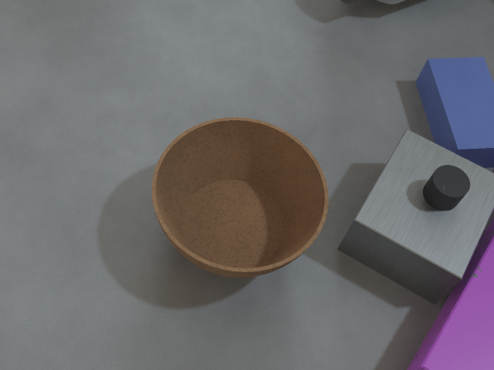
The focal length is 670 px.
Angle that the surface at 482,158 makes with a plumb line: 0 deg
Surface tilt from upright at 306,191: 20 deg
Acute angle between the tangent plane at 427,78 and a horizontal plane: 90 deg
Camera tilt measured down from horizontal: 59 deg
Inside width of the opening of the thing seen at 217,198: 0.077 m
